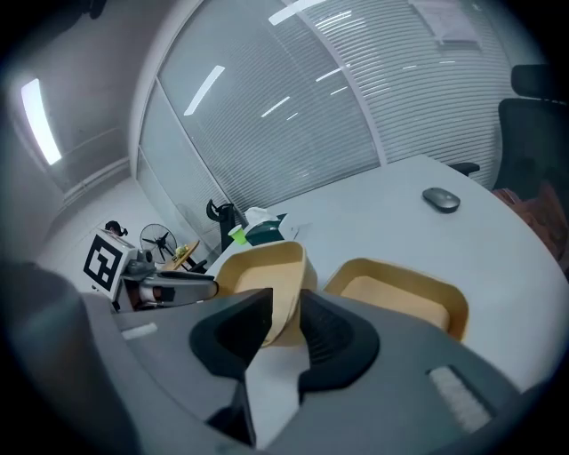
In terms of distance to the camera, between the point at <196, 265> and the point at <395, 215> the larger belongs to the point at <196, 265>.
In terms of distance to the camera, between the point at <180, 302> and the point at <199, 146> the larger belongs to the point at <199, 146>.
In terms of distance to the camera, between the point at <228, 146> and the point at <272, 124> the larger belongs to the point at <228, 146>.
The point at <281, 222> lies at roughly 38.4 centimeters from the camera.
